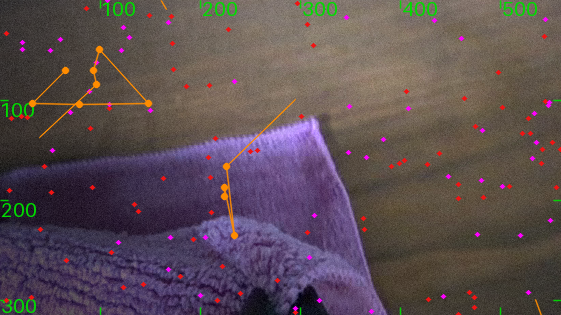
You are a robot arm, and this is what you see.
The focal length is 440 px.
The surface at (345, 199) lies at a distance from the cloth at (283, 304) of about 0.107 metres.
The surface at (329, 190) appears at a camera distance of 0.187 metres.
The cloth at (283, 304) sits 0.083 metres from the camera.
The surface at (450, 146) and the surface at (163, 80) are 0.138 metres apart.
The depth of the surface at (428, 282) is 0.173 metres.
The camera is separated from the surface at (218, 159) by 0.199 metres.
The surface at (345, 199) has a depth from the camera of 0.186 metres.
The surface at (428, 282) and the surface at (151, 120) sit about 0.143 metres from each other.
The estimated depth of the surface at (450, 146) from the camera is 0.189 metres.
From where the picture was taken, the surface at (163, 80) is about 0.219 metres away.
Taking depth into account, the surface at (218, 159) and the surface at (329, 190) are 0.052 metres apart.
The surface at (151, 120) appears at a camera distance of 0.213 metres.
